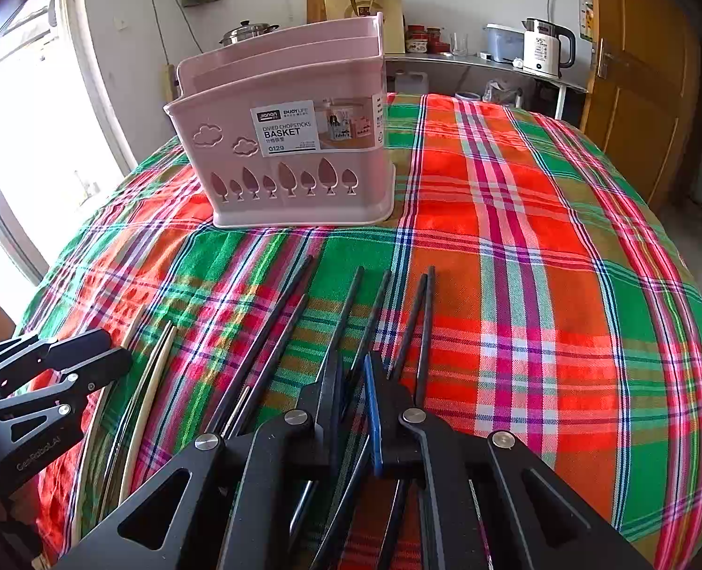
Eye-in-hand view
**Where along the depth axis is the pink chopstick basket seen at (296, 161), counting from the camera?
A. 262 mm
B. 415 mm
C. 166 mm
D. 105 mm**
C.

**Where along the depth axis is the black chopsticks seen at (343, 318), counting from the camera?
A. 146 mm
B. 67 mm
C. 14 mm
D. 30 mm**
A.

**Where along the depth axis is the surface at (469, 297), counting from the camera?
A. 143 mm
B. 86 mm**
A.

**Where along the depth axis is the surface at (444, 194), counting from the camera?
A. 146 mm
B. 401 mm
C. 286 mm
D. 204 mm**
D.

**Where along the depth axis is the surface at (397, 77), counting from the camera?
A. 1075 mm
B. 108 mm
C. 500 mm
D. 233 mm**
A.

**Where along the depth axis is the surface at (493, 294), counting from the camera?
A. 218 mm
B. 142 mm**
B.

